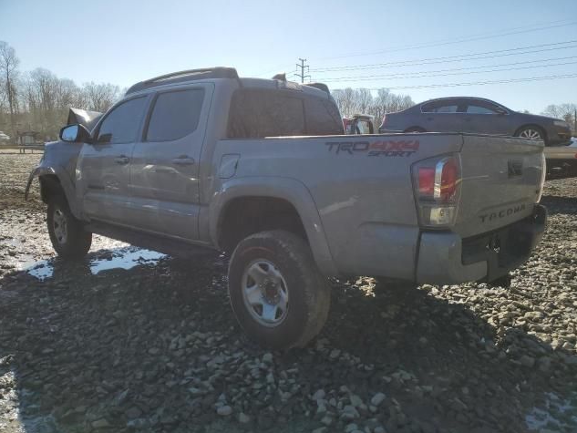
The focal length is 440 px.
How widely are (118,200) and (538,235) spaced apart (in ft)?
12.8

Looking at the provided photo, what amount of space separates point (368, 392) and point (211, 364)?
108 cm

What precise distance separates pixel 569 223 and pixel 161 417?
7680mm

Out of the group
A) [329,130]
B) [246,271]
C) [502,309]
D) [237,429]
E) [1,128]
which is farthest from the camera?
[1,128]

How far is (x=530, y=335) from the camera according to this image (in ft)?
11.2

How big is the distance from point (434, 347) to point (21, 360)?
2.95 m

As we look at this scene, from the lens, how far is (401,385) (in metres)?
2.70

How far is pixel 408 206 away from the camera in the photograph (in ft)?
8.13

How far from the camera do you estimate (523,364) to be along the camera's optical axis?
118 inches

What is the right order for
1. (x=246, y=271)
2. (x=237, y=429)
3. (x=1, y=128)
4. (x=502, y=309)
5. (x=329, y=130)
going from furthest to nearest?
(x=1, y=128) > (x=329, y=130) > (x=502, y=309) > (x=246, y=271) > (x=237, y=429)

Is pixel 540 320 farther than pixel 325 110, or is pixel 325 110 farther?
pixel 325 110

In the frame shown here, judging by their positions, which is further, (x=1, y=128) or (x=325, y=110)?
(x=1, y=128)

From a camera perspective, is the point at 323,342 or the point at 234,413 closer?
the point at 234,413

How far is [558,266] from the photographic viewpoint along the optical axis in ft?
17.1

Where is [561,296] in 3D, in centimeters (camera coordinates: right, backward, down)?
(262, -420, 77)

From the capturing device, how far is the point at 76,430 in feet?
7.68

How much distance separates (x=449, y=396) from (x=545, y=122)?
10.1m

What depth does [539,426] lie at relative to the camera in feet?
7.78

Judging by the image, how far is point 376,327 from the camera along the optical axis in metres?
3.52

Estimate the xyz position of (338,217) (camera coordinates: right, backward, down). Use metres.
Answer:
(0.31, -2.73, 0.01)

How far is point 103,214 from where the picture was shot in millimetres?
4826

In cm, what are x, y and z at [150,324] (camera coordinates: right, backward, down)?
(-115, -366, 90)

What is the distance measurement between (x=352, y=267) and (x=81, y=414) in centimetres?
178
